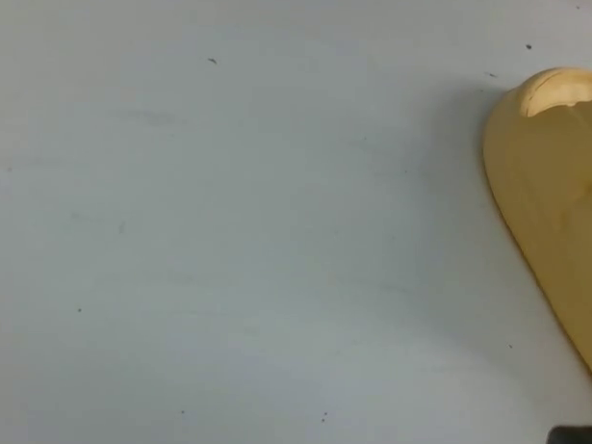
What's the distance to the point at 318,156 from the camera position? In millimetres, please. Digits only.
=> 323
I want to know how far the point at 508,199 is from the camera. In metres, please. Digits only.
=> 0.330
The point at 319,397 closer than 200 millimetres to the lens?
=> no
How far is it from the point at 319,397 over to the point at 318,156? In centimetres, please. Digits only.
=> 10.8
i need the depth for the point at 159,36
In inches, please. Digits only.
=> 13.4
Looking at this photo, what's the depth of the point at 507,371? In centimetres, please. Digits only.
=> 28.0
